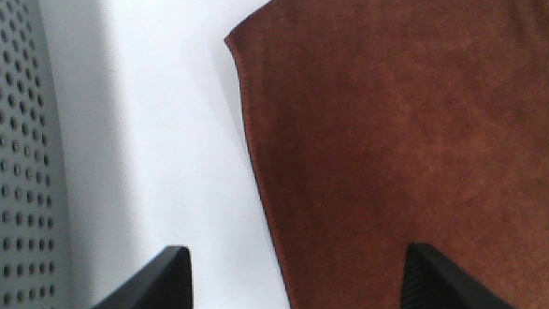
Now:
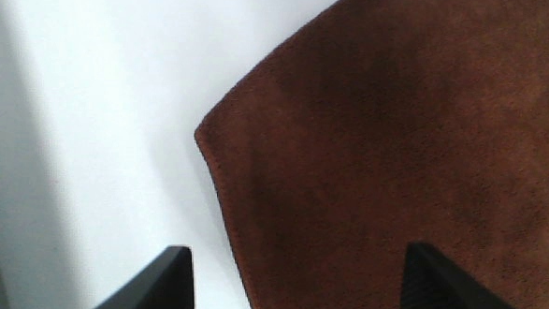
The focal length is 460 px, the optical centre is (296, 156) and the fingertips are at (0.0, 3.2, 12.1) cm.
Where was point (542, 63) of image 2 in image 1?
[471, 23]
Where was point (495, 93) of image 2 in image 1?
[439, 40]
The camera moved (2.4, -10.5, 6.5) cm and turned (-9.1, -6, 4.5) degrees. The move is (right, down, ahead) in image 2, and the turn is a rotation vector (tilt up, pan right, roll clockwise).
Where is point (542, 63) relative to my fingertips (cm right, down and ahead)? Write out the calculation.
Match in image 1: (471, 23)
Lens distortion: small
Corrected for the turn = (471, 23) rotated by (9.1, 6, -4.5) degrees = (527, -87)
Parallax in y = -87 − 63 = -150 px
Pixels from centre = -87 − 156 = -243 px
Depth = (focal length × move down − pixels from centre × move ahead) ÷ parallax = (460 × (-10.5) − (-243) × 6.5) ÷ (-150) = (-4830 − (-1579.5)) ÷ (-150) = -3250.5 ÷ (-150) = 21.7 cm
Right of the camera = (x − centre x) × depth ÷ focal length = (542 − 296) × 21.7 ÷ 460 = 11.6 cm
Down from the camera = (y − centre y) × depth ÷ focal length = (63 − 156) × 21.7 ÷ 460 = -4.4 cm
Offset = (right, down, depth) − fingertips = (11.6, -4.4, 21.7) − (0.0, 3.2, 12.1) = (11.6, -7.6, 9.6) cm
Between the fingers? no
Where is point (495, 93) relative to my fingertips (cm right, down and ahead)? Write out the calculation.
Match in image 1: (439, 40)
Lens distortion: small
Corrected for the turn = (439, 40) rotated by (9.1, 6, -4.5) degrees = (490, -62)
Parallax in y = -62 − 93 = -155 px
Pixels from centre = -62 − 156 = -218 px
Depth = (focal length × move down − pixels from centre × move ahead) ÷ parallax = (460 × (-10.5) − (-218) × 6.5) ÷ (-155) = (-4830 − (-1417)) ÷ (-155) = -3413 ÷ (-155) = 22.0 cm
Right of the camera = (x − centre x) × depth ÷ focal length = (495 − 296) × 22.0 ÷ 460 = 9.5 cm
Down from the camera = (y − centre y) × depth ÷ focal length = (93 − 156) × 22.0 ÷ 460 = -3.0 cm
Offset = (right, down, depth) − fingertips = (9.5, -3.0, 22.0) − (0.0, 3.2, 12.1) = (9.5, -6.2, 9.9) cm
Between the fingers? no
